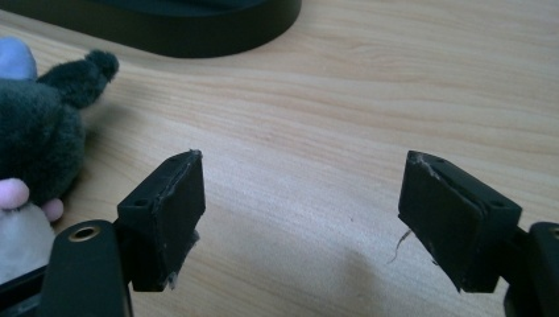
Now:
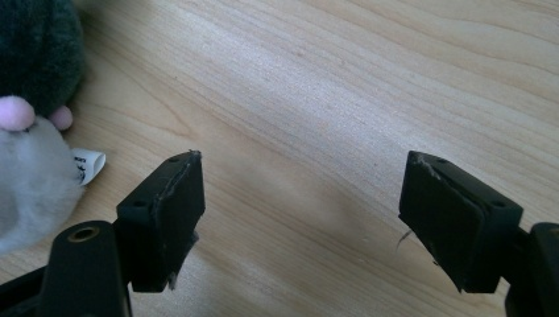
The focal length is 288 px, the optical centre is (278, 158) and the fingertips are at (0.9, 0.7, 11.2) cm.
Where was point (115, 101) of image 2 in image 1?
[105, 194]
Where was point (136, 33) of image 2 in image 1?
[130, 140]
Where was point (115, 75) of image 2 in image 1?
[108, 173]
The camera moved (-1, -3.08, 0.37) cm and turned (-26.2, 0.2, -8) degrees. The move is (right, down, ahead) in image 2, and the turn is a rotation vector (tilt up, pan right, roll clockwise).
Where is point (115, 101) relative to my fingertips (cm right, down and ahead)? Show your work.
Match in image 1: (105, 194)
Lens distortion: small
Without the rotation = (105, 194) rotated by (26.2, -0.2, 8) degrees = (97, 31)
Disparity in y = 31 − 101 = -70 px
Pixels from centre = 31 − 158 = -127 px
Depth = (focal length × move down − pixels from centre × move ahead) / disparity = (288 × (-3.08) − (-127) × 0.37) / (-70) = (-887.04 − (-46.99)) / (-70) = -840.05 / (-70) = 12.0 cm
Right of the camera = (x − centre x) × depth / focal length = (115 − 278) × 12.0 / 288 = -6.8 cm
Down from the camera = (y − centre y) × depth / focal length = (101 − 158) × 12.0 / 288 = -2.4 cm
From the fingertips = (right, down, depth) − fingertips = (-6.8, -2.4, 12.0) − (0.9, 0.7, 11.2) = (-7.7, -3.1, 0.8) cm
Between the fingers? no
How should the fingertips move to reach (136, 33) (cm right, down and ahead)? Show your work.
Match in image 1: (130, 140)
Lens distortion: small
Without the rotation = (130, 140) rotated by (26.2, -0.2, 8) degrees = (118, -33)
Disparity in y = -33 − 33 = -66 px
Pixels from centre = -33 − 158 = -191 px
Depth = (focal length × move down − pixels from centre × move ahead) / disparity = (288 × (-3.08) − (-191) × 0.37) / (-66) = (-887.04 − (-70.67)) / (-66) = -816.37 / (-66) = 12.4 cm
Right of the camera = (x − centre x) × depth / focal length = (136 − 278) × 12.4 / 288 = -6.1 cm
Down from the camera = (y − centre y) × depth / focal length = (33 − 158) × 12.4 / 288 = -5.4 cm
From the fingertips = (right, down, depth) − fingertips = (-6.1, -5.4, 12.4) − (0.9, 0.7, 11.2) = (-7.0, -6.1, 1.2) cm
Between the fingers? no
